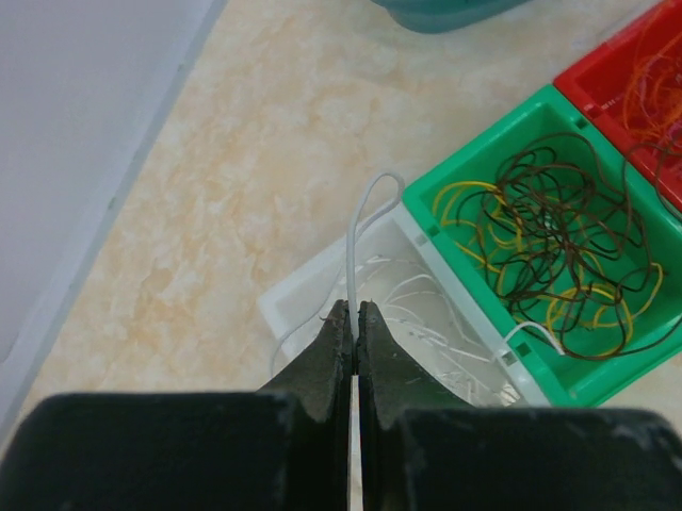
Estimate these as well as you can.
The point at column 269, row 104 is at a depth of 17 in.
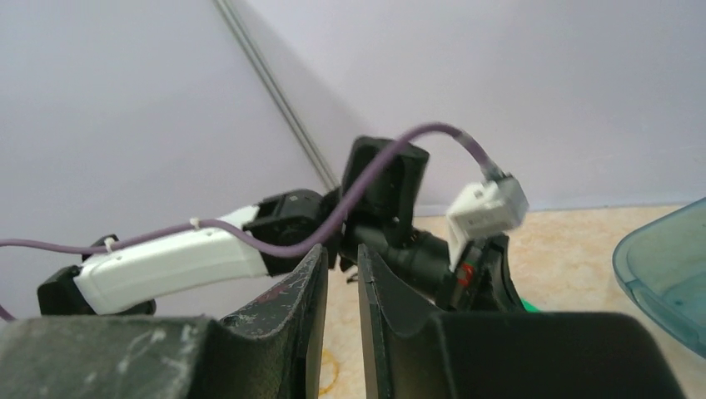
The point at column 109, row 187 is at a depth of 30 in.
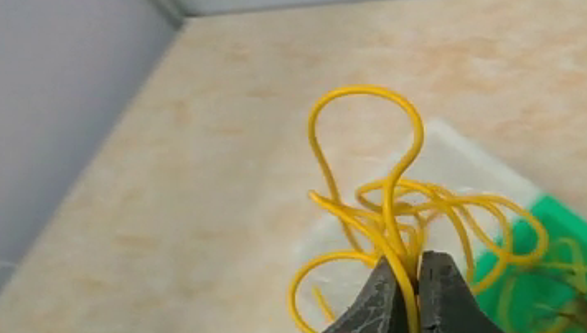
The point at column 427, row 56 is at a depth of 27 in.
